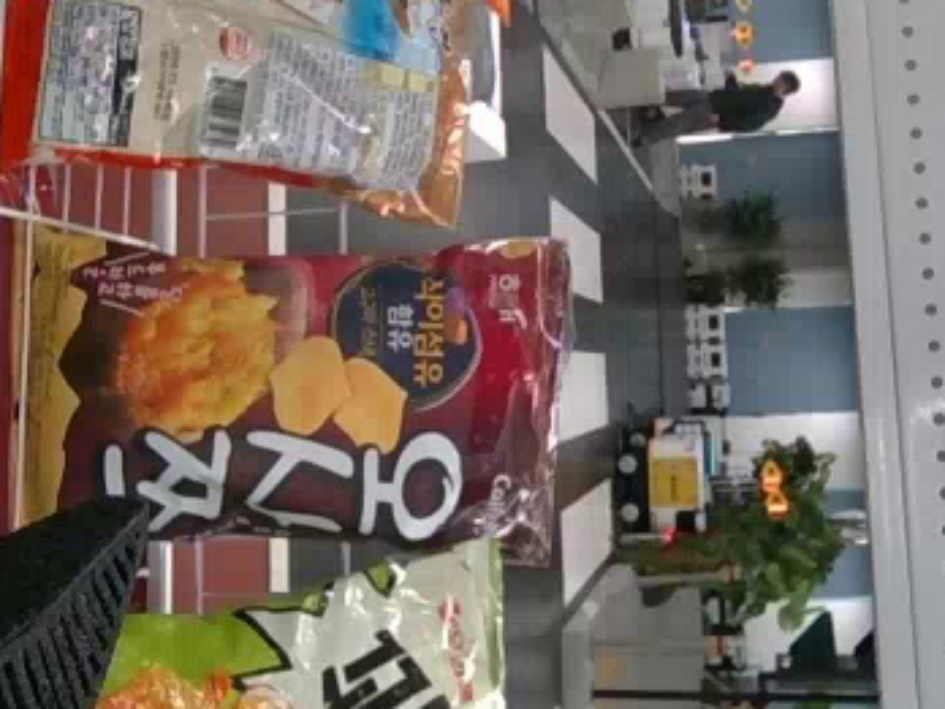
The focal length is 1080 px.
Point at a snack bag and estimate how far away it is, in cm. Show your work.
Pixel: (270, 395)
Edge pixels: (30, 366), (553, 403)
Span in pixels = sqrt((553 - 30)**2 + (403 - 366)**2) = 524 px
Physical span ~ 22.7 cm
Depth = focal length * physical span / span in pixels = 1080 * 22.7 / 524 = 46.8 cm
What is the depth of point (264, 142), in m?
0.47
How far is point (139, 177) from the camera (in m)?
0.54
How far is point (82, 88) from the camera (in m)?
0.43
